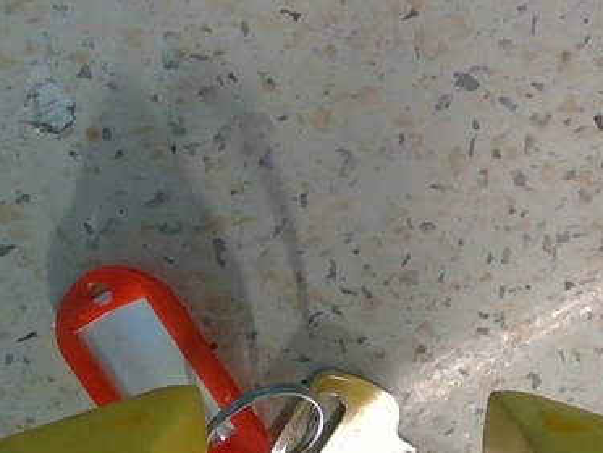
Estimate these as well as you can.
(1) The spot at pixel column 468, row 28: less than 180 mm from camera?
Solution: Yes.
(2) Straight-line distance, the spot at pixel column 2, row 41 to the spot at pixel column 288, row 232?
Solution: ~56 mm.
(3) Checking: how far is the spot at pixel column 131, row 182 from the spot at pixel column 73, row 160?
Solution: ~10 mm.
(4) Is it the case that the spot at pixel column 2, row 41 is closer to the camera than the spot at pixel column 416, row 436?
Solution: Yes.
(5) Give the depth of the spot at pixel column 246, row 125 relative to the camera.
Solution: ~109 mm.
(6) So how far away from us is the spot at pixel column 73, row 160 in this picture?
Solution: ~105 mm.
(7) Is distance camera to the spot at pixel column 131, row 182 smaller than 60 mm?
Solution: No.
